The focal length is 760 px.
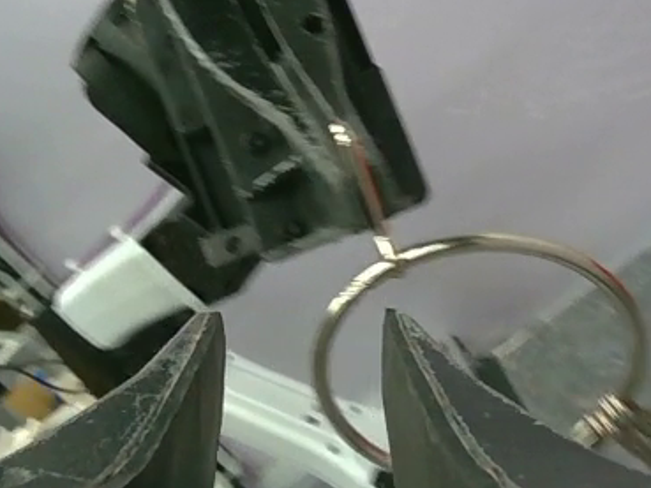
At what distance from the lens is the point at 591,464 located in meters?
0.078

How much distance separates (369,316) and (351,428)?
1.085 ft

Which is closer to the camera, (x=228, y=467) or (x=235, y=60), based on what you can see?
(x=235, y=60)

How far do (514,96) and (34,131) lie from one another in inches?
18.47

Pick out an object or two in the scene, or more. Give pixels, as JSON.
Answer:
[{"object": "silvery ring", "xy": [486, 240]}]

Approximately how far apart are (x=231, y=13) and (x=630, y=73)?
2.059 feet

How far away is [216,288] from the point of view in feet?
1.332

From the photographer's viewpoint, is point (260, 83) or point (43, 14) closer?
point (260, 83)

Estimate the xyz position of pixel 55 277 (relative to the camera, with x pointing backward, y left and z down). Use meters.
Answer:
(-0.784, 0.280, 0.035)

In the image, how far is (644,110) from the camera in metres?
0.773

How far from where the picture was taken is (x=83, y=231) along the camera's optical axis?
770 mm

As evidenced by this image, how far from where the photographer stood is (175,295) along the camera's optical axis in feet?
1.478

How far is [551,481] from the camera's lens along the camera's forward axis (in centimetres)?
7.1

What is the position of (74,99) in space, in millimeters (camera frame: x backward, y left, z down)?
(-718, 239, -138)

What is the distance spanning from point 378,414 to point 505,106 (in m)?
0.359

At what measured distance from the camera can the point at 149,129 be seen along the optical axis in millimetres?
350

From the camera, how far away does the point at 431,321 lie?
84.8cm

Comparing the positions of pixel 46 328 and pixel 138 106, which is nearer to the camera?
pixel 138 106
